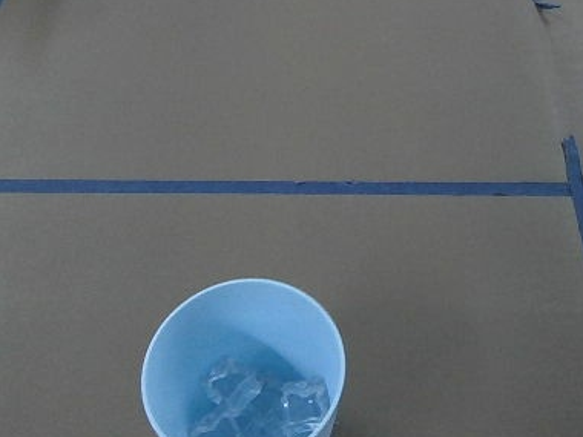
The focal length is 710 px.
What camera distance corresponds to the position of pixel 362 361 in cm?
36.3

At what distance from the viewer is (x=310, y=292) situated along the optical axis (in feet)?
1.271

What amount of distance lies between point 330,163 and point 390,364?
0.134 meters

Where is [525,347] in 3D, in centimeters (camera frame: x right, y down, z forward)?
(11.9, 6.6, 35.9)

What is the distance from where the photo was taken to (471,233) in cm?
40.0

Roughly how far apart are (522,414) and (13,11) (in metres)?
0.449

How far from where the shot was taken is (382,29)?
0.501 metres

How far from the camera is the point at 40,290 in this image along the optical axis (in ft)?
1.318

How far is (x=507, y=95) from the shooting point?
1.501 feet

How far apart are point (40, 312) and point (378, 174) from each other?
0.670 ft

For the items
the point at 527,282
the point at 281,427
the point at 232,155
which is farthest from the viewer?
the point at 232,155

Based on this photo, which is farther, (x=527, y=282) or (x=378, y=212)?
(x=378, y=212)

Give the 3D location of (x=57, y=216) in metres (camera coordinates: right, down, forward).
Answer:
(-0.136, -0.001, 0.429)

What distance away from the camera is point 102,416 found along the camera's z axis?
0.359 metres

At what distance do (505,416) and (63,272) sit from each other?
24.7 cm

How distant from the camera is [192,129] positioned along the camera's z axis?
461 mm

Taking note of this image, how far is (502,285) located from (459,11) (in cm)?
22.7

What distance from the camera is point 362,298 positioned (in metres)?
0.383

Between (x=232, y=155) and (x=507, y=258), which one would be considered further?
(x=232, y=155)

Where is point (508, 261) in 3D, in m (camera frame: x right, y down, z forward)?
(0.120, 0.024, 0.388)

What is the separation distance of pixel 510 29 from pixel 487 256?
0.191m

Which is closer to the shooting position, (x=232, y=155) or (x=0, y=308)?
(x=0, y=308)

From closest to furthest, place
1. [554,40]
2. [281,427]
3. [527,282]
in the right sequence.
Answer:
[281,427] < [527,282] < [554,40]
